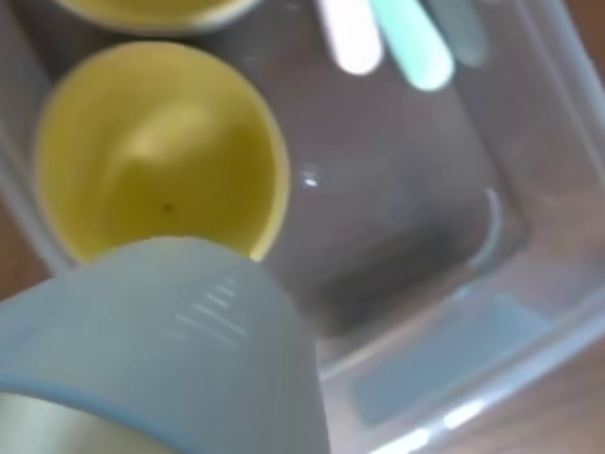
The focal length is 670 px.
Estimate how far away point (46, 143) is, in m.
0.20
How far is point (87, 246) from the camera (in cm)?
21.0
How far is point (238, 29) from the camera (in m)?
0.30
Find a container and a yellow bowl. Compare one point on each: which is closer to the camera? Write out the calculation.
Container: at (473, 248), depth ≈ 32.4 cm
Yellow bowl: at (162, 155), depth ≈ 27.8 cm
Depths: 27.8 < 32.4
Closer: yellow bowl
